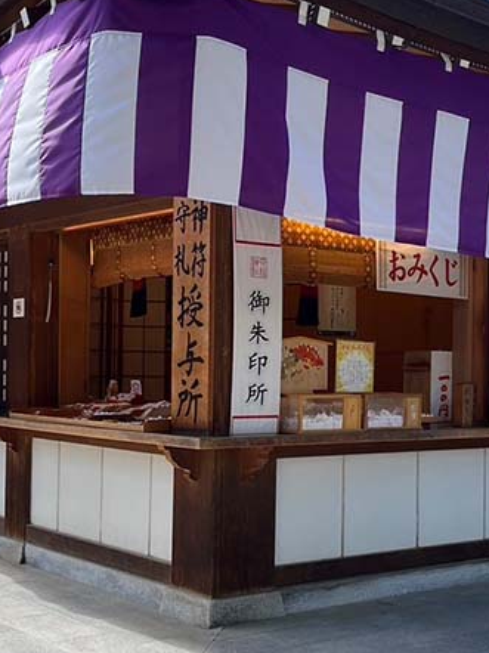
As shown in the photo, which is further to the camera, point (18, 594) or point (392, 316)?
point (392, 316)

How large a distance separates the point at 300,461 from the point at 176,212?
1.80 meters

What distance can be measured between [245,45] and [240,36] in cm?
6

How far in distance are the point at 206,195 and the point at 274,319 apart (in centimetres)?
152

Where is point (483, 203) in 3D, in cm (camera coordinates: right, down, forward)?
(154, -80, 649)

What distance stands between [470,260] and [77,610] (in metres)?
3.77

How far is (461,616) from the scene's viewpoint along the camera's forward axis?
21.6 ft

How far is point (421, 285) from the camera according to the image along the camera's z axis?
7377 millimetres

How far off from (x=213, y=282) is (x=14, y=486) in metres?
3.23

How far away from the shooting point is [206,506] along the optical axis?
6.32 metres

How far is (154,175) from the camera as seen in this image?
515cm

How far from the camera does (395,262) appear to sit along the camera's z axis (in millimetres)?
7153

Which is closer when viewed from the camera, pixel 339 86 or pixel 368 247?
pixel 339 86

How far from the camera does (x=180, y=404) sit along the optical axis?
6.53 metres

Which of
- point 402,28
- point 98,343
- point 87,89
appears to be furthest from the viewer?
point 98,343

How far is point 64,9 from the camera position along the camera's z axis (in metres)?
5.77

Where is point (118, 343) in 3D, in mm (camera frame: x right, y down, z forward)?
(-1164, 163, 9838)

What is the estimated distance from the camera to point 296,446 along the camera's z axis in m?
6.58

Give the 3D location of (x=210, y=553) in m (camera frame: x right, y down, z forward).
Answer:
(-0.20, 1.39, 6.30)

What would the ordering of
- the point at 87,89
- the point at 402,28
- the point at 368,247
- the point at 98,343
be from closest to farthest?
the point at 87,89 < the point at 402,28 < the point at 368,247 < the point at 98,343

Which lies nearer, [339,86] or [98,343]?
[339,86]

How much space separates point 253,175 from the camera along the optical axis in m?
5.41

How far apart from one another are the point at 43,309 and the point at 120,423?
1772 mm
